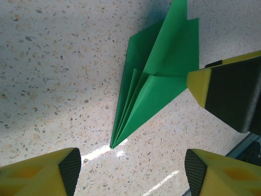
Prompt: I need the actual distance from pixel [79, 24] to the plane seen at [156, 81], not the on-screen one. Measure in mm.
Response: My estimate is 105 millimetres.

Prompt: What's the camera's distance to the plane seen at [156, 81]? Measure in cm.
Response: 19.5 centimetres, roughly.

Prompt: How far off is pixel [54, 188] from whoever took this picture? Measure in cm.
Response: 6.4 centimetres from the camera.

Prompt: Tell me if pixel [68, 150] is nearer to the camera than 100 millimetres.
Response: yes

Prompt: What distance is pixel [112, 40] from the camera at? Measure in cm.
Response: It's 17.8 centimetres away.

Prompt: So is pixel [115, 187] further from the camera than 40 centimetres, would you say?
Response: no

